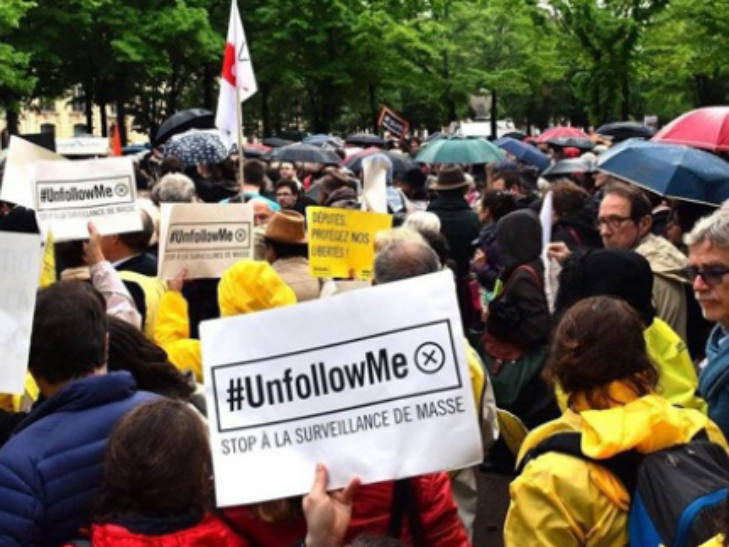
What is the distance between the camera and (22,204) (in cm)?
692

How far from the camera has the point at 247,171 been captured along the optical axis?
1028 centimetres

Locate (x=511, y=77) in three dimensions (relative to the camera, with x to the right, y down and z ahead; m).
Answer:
(5.90, -7.87, 46.04)

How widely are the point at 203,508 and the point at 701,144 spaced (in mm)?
8039

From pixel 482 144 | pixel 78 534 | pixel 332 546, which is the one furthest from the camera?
pixel 482 144

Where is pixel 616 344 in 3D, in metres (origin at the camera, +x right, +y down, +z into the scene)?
(0.73, 0.21, 3.32)

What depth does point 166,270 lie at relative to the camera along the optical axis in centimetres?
605

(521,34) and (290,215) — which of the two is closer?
(290,215)

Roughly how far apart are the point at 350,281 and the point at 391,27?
1390 inches

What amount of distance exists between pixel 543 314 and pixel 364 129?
48767mm

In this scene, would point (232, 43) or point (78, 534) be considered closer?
point (78, 534)

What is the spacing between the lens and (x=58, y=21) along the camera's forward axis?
125ft

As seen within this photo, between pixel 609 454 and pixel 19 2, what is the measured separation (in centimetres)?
3305

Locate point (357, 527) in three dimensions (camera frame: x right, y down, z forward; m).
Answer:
(-0.02, 0.69, 3.10)

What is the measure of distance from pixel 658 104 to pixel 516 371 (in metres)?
65.7

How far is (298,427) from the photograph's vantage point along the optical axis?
9.21 feet

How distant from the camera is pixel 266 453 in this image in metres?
2.80

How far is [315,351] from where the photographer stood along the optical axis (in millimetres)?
2825

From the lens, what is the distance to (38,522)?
3.15m

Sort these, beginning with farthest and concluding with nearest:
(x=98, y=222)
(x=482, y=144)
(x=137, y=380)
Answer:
(x=482, y=144) > (x=98, y=222) > (x=137, y=380)

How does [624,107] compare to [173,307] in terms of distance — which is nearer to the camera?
[173,307]

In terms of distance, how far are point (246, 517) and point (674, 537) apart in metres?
1.11

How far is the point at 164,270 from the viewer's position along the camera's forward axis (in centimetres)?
605
